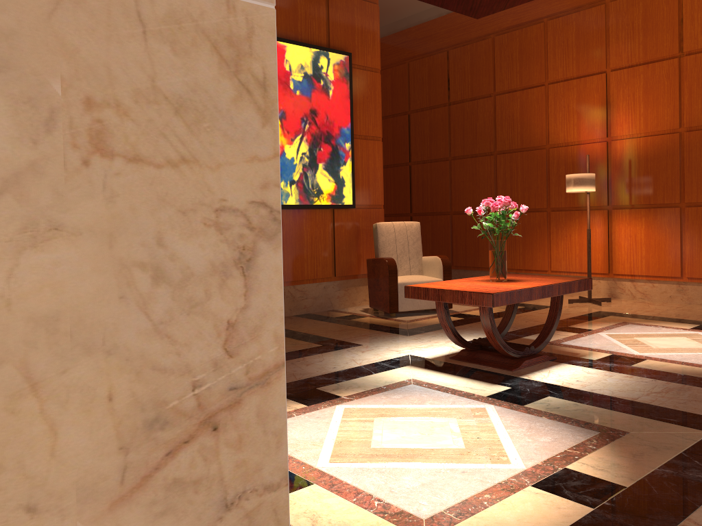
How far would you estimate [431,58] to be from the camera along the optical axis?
9.12m

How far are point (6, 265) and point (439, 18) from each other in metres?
9.31

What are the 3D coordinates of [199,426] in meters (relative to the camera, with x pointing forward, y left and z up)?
(0.57, 0.14, -0.18)

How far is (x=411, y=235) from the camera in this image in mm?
6686

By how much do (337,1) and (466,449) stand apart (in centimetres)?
551

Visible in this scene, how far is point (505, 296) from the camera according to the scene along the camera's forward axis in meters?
3.63

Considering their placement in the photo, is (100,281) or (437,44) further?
(437,44)

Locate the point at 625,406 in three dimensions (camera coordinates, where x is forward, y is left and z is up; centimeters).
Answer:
(309, -140, -85)

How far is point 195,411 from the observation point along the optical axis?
1.85ft

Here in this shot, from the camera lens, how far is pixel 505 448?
256cm

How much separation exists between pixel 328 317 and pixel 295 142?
1.85 metres

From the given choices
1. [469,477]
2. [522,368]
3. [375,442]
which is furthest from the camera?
[522,368]

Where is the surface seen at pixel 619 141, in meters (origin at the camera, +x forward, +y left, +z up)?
(7.01, -3.10, 1.12)

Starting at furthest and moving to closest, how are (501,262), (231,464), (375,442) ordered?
(501,262) > (375,442) > (231,464)

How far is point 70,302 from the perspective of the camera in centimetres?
49

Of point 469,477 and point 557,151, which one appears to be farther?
point 557,151

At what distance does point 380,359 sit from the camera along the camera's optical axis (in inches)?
169

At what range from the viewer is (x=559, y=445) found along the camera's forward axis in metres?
2.58

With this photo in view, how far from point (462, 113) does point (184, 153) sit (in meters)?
8.53

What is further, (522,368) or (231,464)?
(522,368)

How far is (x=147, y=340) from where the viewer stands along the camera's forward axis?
0.53m

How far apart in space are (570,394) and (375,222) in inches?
160

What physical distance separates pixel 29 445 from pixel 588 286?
14.0 feet
